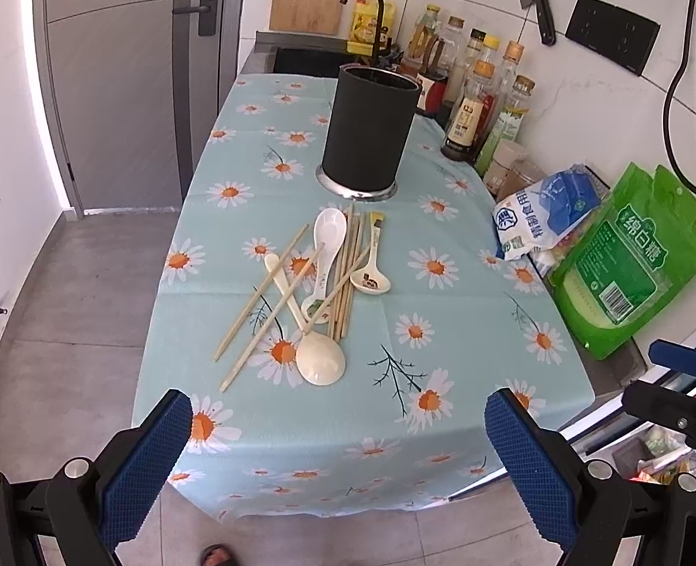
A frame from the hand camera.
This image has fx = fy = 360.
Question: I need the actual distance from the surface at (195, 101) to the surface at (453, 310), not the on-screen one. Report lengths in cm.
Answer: 141.9 centimeters

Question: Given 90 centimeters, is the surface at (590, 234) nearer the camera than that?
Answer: yes

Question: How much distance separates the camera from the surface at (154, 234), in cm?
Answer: 159.3 centimeters

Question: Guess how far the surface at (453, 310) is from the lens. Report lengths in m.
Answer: 0.386 meters

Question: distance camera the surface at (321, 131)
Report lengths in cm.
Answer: 62.3 centimeters

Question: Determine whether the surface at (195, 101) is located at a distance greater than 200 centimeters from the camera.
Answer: no

